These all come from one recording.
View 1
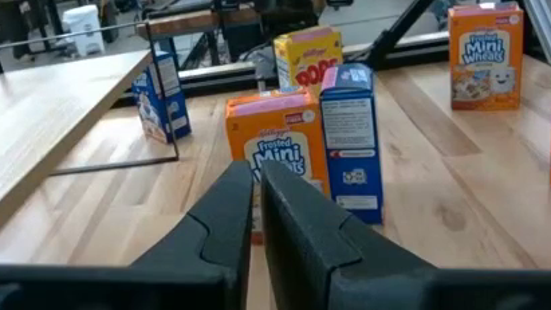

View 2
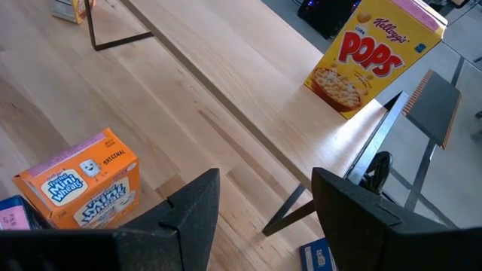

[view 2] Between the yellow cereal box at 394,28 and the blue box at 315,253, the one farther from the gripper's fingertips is the blue box.
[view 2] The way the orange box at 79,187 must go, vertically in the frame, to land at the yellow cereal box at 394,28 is up.
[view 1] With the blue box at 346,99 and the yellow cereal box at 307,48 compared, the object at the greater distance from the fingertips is the yellow cereal box.
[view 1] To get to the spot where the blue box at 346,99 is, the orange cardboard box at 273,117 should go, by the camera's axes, 57 mm to the right, 13 mm up and 0 mm back.
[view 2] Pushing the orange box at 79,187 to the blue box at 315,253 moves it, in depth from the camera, farther
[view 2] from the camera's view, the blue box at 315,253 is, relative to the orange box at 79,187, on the right.
